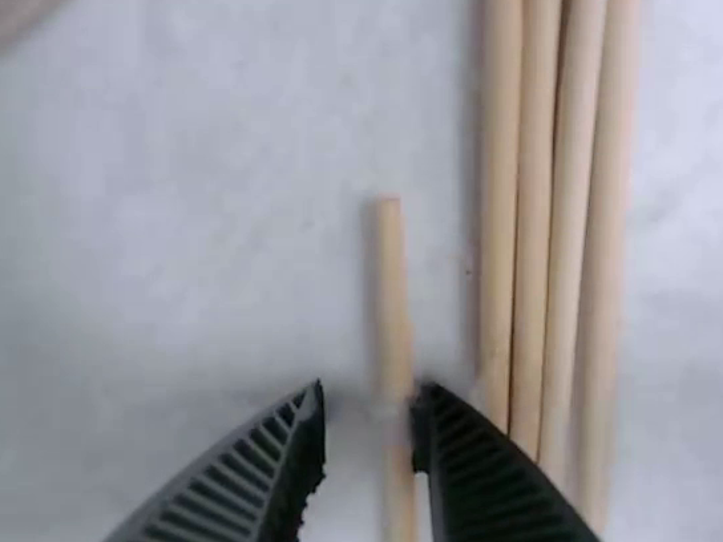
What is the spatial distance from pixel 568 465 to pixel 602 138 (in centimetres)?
7.4

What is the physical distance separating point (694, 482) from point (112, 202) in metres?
0.144

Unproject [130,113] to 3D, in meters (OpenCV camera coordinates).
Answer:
(-0.042, -0.029, 0.111)

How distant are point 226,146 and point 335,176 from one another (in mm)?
21

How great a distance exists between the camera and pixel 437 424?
11.1 cm

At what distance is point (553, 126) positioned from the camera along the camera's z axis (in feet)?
0.369

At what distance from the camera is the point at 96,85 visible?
10.9 cm

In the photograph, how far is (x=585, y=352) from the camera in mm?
127

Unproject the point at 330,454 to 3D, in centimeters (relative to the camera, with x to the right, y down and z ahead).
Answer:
(-0.7, 4.3, 14.0)

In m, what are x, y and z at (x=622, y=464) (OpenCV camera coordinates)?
(0.061, 0.045, 0.140)

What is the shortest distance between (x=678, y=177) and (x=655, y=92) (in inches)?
0.68

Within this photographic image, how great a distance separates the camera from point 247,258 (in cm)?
12.2

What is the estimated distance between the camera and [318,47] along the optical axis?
10.7cm

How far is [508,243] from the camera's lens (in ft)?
0.385

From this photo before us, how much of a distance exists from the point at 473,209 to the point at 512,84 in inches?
0.95

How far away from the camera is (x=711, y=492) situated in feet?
0.468

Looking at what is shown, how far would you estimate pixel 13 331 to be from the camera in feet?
0.423
